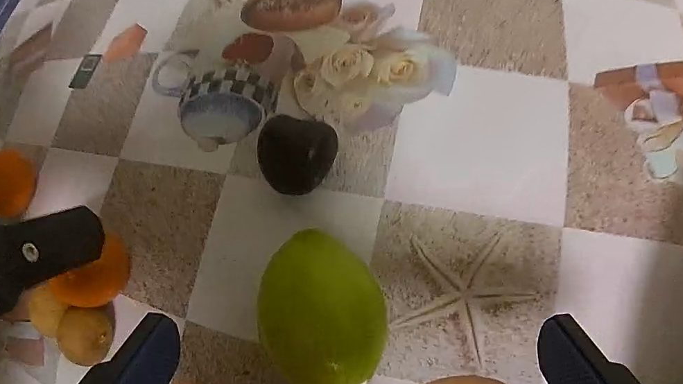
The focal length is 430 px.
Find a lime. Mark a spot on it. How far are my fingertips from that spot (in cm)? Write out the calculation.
Where the fingertips would meet: pixel (359, 313), depth ≈ 12.9 cm
Lime: pixel (321, 302), depth ≈ 11.3 cm
Forward = object depth − fingertip depth = 11.3 − 12.9 = -1.6 cm
Right of the fingertips ≈ -1.0 cm
Down from the fingertips ≈ -0.7 cm
Straight-line distance = √(forward² + right² + down²) = √((-1.6)² + (-1.0)² + (-0.7)²) = 2.0 cm
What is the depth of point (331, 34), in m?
0.183
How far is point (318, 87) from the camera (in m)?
0.174
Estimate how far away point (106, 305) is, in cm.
16.1
